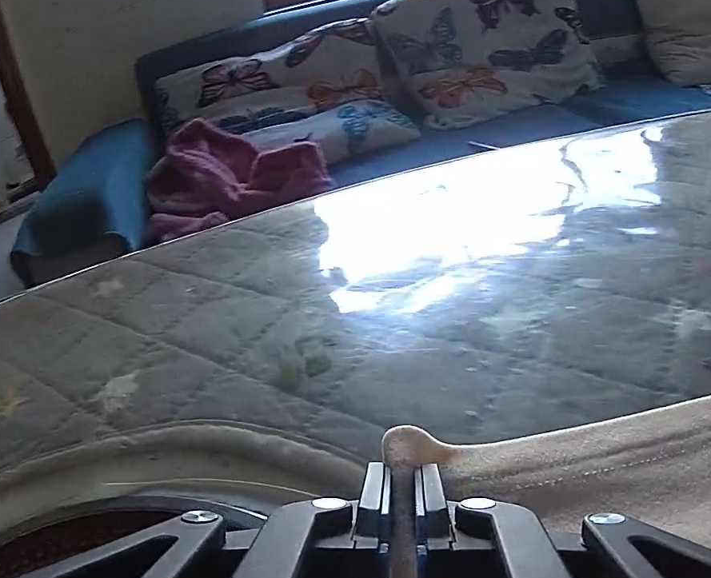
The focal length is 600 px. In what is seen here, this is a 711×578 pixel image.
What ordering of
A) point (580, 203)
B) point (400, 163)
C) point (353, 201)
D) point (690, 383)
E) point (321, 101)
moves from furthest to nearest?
point (321, 101), point (400, 163), point (353, 201), point (580, 203), point (690, 383)

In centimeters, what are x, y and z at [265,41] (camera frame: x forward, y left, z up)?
(153.8, 25.7, 68.5)

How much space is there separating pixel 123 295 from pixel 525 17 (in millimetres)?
1537

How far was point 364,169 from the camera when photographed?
1305mm

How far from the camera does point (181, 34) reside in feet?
5.189

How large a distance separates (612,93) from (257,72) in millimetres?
982

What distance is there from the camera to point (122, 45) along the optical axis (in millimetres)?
1550

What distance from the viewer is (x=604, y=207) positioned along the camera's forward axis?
0.961 ft

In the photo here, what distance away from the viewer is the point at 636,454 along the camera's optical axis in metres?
0.144

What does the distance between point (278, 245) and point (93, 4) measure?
1581 mm

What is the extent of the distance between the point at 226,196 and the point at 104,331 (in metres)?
0.881

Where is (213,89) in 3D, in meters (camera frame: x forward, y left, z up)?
(1.463, 0.372, 0.523)

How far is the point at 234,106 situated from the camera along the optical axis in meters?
1.450

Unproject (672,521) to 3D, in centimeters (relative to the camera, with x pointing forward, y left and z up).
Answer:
(12.6, -7.9, -5.8)

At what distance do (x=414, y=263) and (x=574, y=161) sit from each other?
0.146 meters

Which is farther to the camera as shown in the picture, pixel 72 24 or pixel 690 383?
pixel 72 24

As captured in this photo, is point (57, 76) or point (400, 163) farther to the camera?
point (57, 76)

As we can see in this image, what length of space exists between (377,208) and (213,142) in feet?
3.400

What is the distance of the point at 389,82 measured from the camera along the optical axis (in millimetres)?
1546

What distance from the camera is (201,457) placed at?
20.4 cm

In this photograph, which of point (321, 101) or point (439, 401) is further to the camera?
point (321, 101)

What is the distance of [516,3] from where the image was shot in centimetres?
150.0

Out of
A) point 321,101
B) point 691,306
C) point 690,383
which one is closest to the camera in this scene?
point 690,383
